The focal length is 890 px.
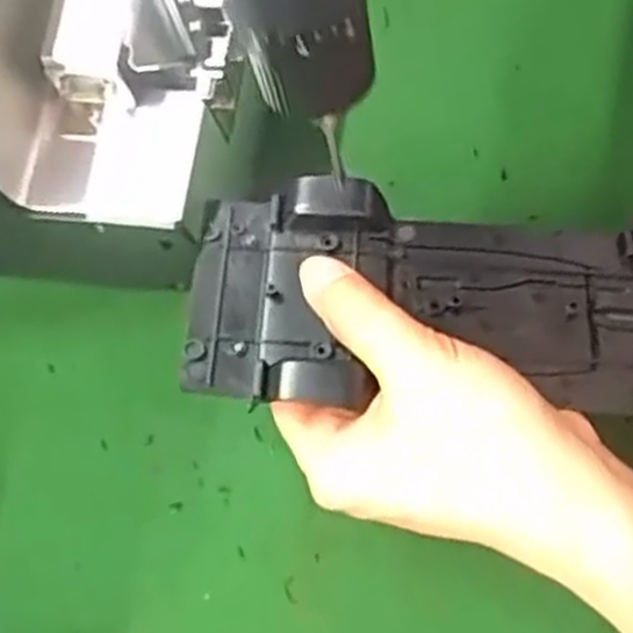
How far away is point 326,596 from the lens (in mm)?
332

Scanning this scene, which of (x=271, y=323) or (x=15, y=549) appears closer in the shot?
(x=271, y=323)

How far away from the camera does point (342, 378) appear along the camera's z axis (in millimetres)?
278

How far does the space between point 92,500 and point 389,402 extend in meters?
0.149

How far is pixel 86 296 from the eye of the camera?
14.87 inches

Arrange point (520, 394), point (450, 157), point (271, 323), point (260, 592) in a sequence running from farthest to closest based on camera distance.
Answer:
point (450, 157) → point (260, 592) → point (271, 323) → point (520, 394)

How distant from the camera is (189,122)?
1.008 feet

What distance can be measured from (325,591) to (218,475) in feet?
0.199

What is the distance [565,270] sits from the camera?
0.306 meters

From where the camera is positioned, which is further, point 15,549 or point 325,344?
point 15,549

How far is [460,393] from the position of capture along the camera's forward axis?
0.866ft

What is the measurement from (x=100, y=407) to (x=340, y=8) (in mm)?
207

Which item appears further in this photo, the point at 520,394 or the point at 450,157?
the point at 450,157

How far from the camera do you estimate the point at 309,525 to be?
33.9 centimetres

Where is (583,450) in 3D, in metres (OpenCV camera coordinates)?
(0.079, 0.039, 0.258)

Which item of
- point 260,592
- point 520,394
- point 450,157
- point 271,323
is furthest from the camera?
point 450,157

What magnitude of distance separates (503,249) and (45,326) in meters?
0.192

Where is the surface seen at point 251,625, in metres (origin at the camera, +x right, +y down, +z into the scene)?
(-0.023, 0.113, 0.332)

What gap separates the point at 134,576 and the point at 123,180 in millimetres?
150

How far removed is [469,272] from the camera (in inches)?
12.04

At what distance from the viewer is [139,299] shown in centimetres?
37.0

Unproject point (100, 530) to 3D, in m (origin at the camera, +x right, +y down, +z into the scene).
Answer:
(-0.083, 0.083, 0.356)
